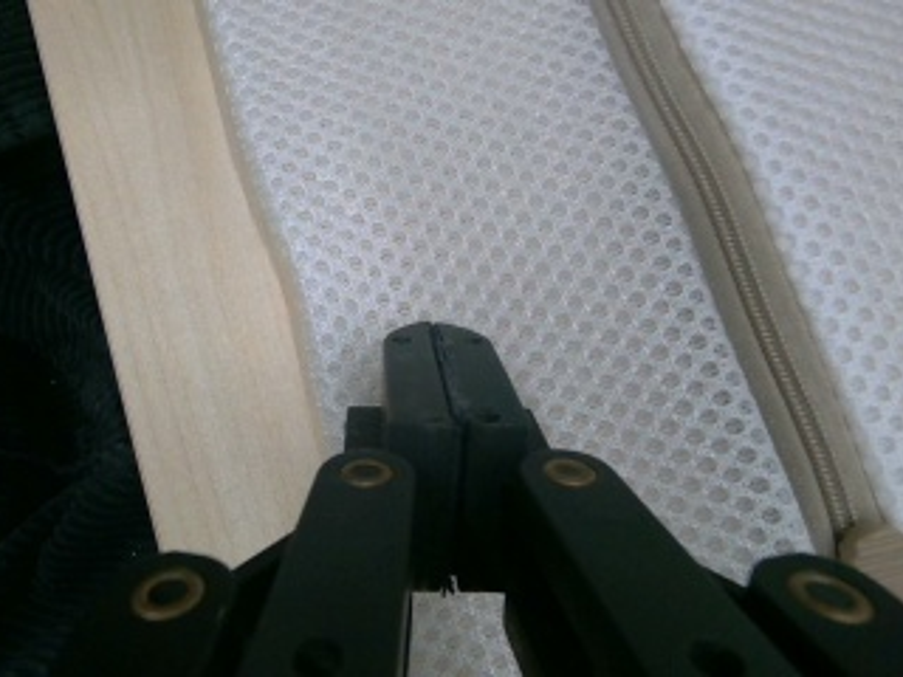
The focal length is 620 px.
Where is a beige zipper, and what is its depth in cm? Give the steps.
Position in the image: (737, 241)
Opposite edges: (726, 323), (793, 293)
Size in pixels = sqrt((793 - 726)^2 + (323 - 293)^2) = 73 px
Physical size ≈ 1.3 cm
Depth = focal length * physical size / size in pixels = 620 * 1.3 / 73 = 11.0 cm
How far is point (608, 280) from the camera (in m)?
0.11
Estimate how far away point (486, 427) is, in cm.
6.8
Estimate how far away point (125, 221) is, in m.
0.12
